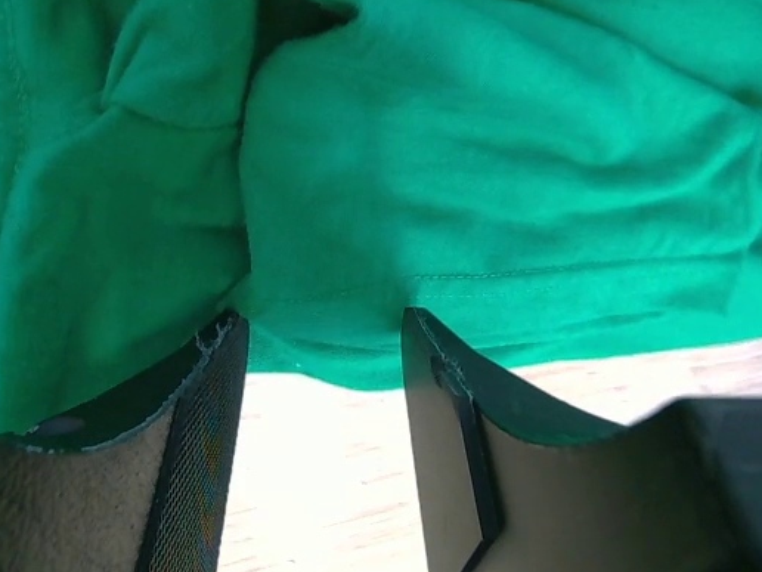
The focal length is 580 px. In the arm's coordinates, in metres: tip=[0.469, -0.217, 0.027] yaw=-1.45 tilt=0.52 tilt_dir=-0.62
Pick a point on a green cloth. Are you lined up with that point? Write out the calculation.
Green cloth: at (321, 110)
Going straight down, the gripper lands at: (327, 316)
Gap right in the image ≈ 0.001 m
Gap up in the image ≈ 0.051 m
Image right, in the arm's axes = (cos(yaw), sin(yaw)) = (cos(-1.45), sin(-1.45)) = (0.121, -0.993)
Image up, in the arm's axes = (-sin(yaw), cos(yaw)) = (0.993, 0.121)
Move = gap right × image right + gap up × image up = 0.001 × (0.121, -0.993) + 0.051 × (0.993, 0.121) = (0.051, 0.005) m
Target = tip + move = (0.469, -0.217) + (0.051, 0.005) = (0.520, -0.212) m
Length of the move = √(0.051² + 0.005²) = 0.051 m
Lined up (within 0.02 m)? 0.051 ≥ 0.02, so no
